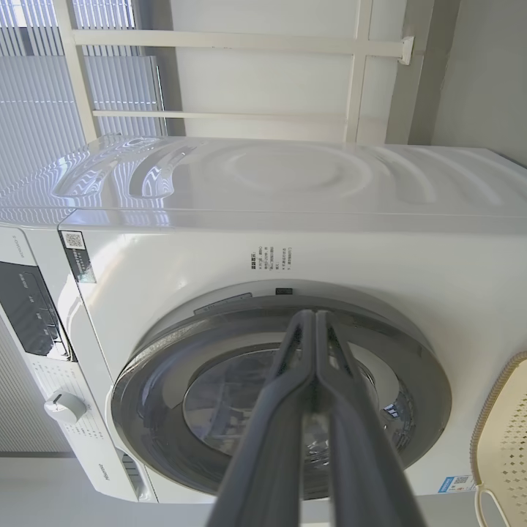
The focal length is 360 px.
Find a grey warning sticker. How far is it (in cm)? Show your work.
Position in the image: (72, 236)
Edge pixels: (70, 231), (85, 283)
Size in pixels = √((85 - 70)² + (283 - 231)²) = 54 px
Actual size ≈ 6.0 cm
Distance from the camera = focal length × actual size / size in pixels = 360 × 6.0 / 54 = 40.0 cm
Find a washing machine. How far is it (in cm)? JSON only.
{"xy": [156, 251], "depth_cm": 37.9}
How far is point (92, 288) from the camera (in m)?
0.402
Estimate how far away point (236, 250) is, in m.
0.382
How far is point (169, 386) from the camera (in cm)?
44.7
